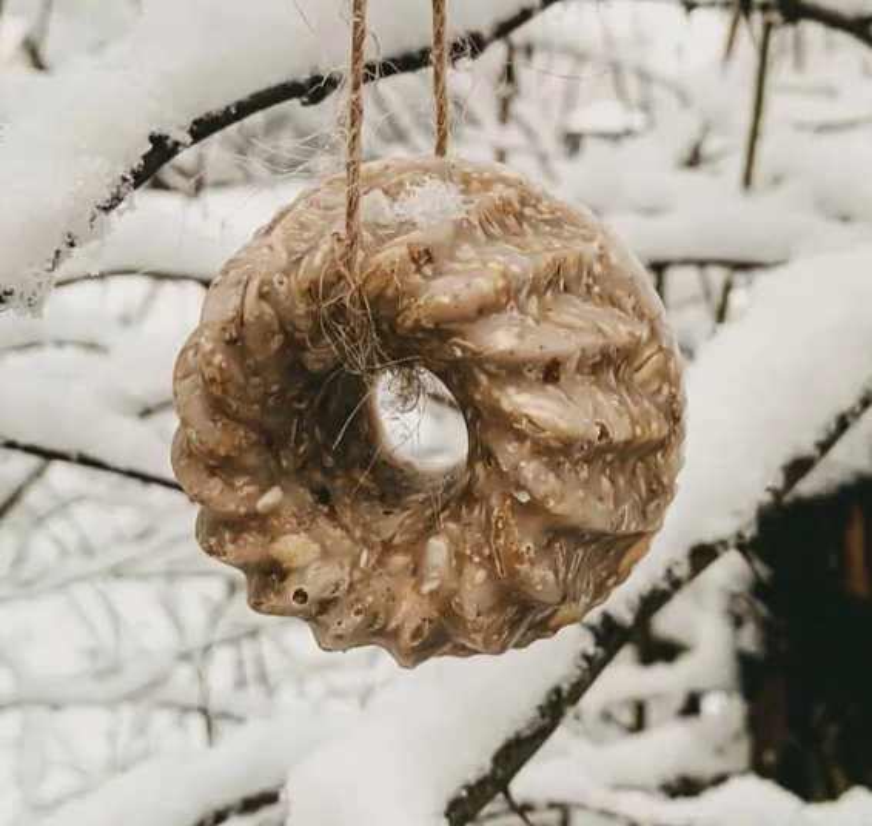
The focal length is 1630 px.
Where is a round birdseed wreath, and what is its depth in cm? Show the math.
Position in the image: (506, 375)
Opposite edges: (177, 472), (672, 352)
Size in pixels = sqrt((672 - 177)**2 + (472 - 352)**2) = 509 px
Physical size ~ 11.2 cm
Depth = focal length * physical size / size in pixels = 1630 * 11.2 / 509 = 35.9 cm
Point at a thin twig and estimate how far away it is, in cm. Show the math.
Position in the image: (758, 102)
Opposite edges: (746, 188), (769, 17)
Size in pixels = sqrt((769 - 746)**2 + (188 - 17)**2) = 173 px
Physical size ~ 6.4 cm
Depth = focal length * physical size / size in pixels = 1630 * 6.4 / 173 = 60.3 cm
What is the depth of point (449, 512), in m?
0.363
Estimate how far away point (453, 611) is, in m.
0.357
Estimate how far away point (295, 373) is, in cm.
36.6
